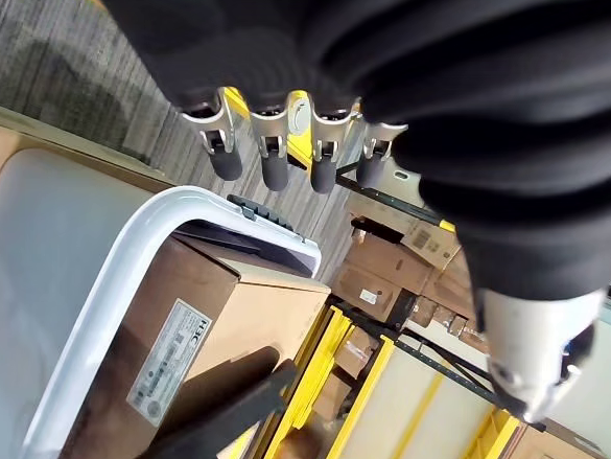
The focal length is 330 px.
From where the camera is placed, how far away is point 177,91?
0.335ft

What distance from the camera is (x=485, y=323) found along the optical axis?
0.08 m

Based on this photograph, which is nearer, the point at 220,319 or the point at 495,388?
the point at 495,388

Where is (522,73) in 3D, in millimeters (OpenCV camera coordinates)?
(32, -23, 49)

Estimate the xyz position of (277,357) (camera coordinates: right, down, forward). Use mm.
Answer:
(-45, 204, 510)

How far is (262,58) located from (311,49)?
0.02m

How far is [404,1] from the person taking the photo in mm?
53

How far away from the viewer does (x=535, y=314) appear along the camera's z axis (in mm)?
66

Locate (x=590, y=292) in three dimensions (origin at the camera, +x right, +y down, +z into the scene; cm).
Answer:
(5.4, 1.2, 5.9)

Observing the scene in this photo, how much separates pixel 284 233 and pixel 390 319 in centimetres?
169.0

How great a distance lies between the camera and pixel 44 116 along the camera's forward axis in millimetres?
606

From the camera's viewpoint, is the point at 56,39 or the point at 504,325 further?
the point at 56,39

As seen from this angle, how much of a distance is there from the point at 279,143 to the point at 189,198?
180 mm

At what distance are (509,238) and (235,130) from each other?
3.297 feet

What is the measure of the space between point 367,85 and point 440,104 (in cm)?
1.6

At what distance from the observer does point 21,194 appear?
0.41m

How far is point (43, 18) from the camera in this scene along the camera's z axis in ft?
1.79

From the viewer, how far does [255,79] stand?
0.09 m

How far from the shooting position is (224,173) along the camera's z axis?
0.17m

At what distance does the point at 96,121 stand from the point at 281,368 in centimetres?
59.6

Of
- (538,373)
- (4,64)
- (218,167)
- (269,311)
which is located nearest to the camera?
(538,373)

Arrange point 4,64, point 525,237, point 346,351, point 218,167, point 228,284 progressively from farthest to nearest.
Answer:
1. point 346,351
2. point 4,64
3. point 228,284
4. point 218,167
5. point 525,237

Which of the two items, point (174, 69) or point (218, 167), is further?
point (218, 167)
